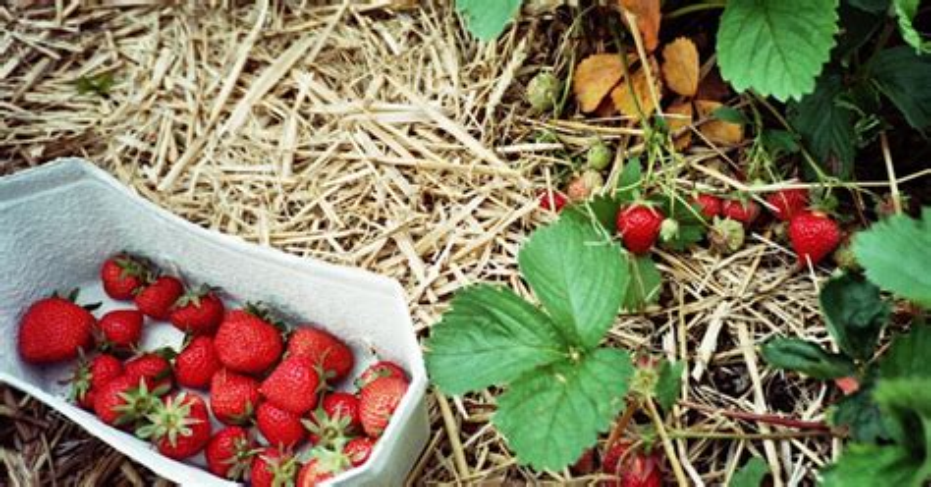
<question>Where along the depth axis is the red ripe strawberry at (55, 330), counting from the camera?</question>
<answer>~1.27 meters</answer>
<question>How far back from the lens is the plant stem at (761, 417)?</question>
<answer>~1.14 meters</answer>
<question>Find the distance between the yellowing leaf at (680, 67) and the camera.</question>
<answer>~1.25 meters</answer>
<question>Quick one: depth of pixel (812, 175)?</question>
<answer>~1.21 meters</answer>
